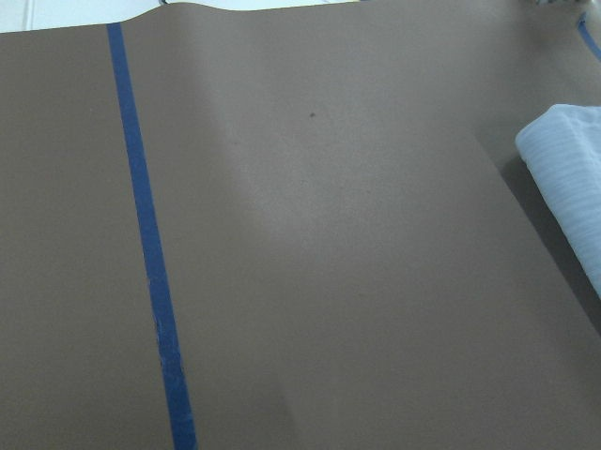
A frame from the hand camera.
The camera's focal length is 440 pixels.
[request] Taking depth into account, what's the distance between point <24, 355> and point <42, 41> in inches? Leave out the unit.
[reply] 8.7
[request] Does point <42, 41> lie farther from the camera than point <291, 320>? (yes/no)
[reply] yes
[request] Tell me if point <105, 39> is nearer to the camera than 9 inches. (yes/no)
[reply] no
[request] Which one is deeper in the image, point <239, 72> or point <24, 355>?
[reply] point <239, 72>
